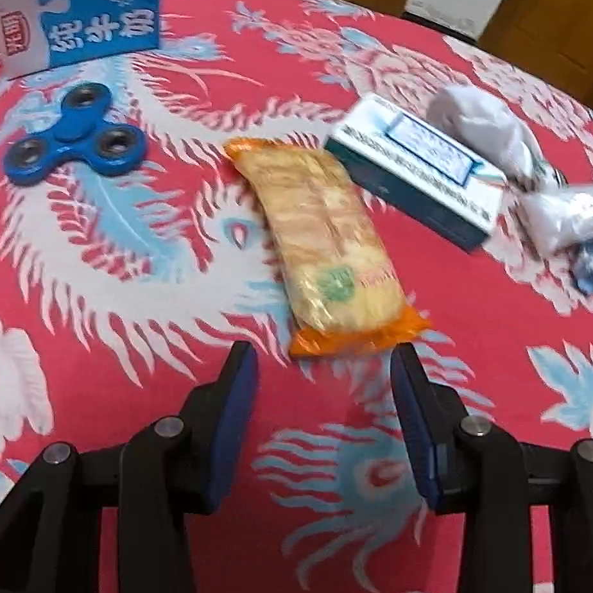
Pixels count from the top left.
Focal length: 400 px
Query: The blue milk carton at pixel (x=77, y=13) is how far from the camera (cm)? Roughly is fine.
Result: ~16 cm
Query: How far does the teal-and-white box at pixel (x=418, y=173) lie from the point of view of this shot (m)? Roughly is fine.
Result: ~0.18 m
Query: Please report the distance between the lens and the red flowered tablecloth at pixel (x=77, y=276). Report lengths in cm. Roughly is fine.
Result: ~13 cm
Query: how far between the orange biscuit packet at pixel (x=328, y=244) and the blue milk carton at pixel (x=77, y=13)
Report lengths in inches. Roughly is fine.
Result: ~8 in
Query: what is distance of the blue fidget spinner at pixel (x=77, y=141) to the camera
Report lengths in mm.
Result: ~151 mm
